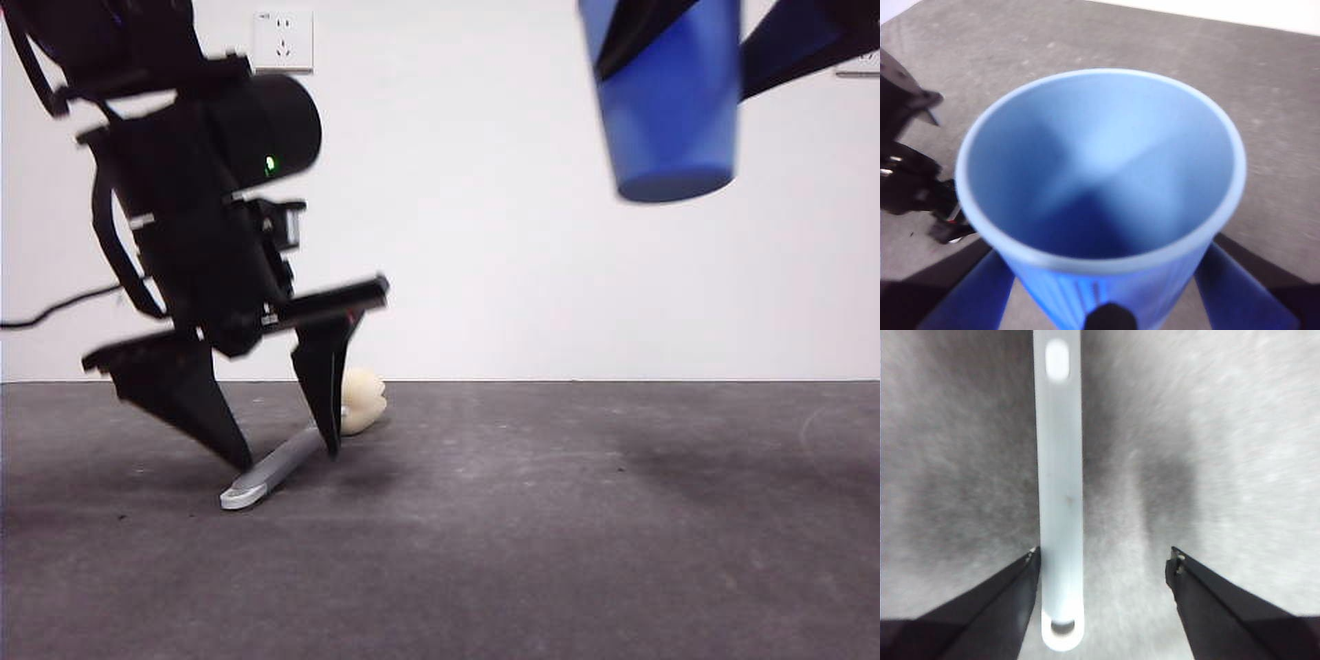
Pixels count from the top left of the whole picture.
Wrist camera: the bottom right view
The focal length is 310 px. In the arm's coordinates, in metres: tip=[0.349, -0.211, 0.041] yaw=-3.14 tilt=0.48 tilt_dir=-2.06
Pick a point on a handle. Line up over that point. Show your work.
Handle: pixel (1059, 488)
Going straight down, the gripper lands at: (1093, 559)
Offset right in the image ≈ -0.018 m
Offset up in the image ≈ 0.033 m
Image right, in the arm's axes = (cos(yaw), sin(yaw)) = (cos(-3.14), sin(-3.14)) = (-1.000, -0.002)
Image up, in the arm's axes = (-sin(yaw), cos(yaw)) = (0.002, -1.000)
Move = offset right · image right + offset up · image up = -0.018 · (-1.000, -0.002) + 0.033 · (0.002, -1.000) = (0.018, -0.033) m
New position = tip + move = (0.349, -0.211) + (0.018, -0.033) = (0.367, -0.244) m
Distance to move = √(0.018² + (-0.033)²) = 0.038 m
Lined up already (within 0.02 m)? 0.038 ≥ 0.02, so no
